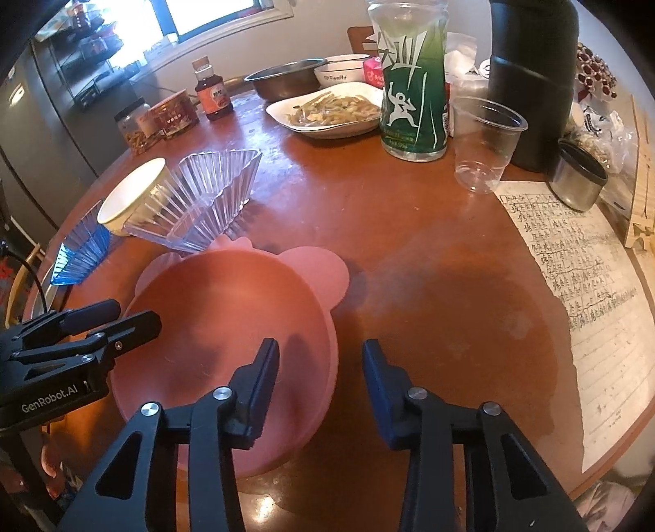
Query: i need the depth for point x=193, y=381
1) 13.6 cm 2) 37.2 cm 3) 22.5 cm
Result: 1) 13.6 cm
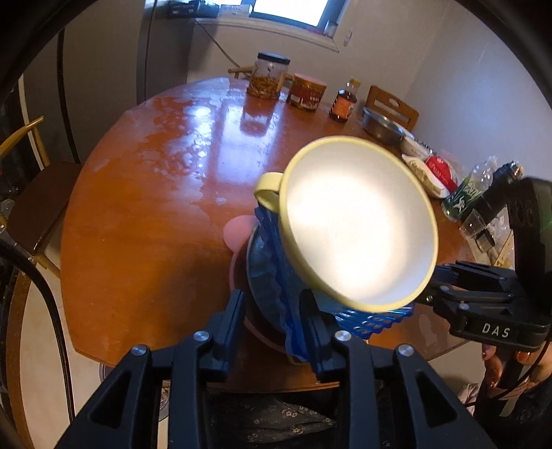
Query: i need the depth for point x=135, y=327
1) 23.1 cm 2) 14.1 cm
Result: 2) 14.1 cm
